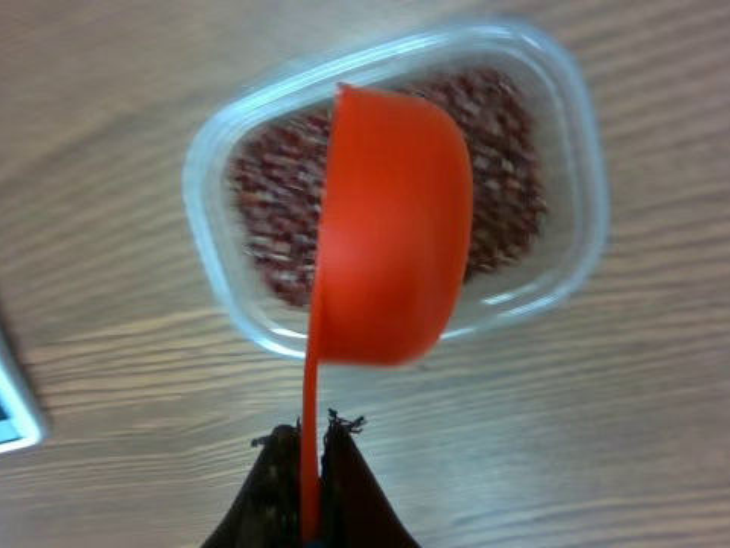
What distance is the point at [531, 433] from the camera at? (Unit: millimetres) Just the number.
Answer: 293
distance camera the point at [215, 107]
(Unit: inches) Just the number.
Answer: 10
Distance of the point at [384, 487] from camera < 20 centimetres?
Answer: No.
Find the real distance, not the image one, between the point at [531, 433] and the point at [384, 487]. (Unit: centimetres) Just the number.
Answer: 9
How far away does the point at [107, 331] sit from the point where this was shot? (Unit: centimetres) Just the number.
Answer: 30
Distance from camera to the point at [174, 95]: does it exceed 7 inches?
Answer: Yes.
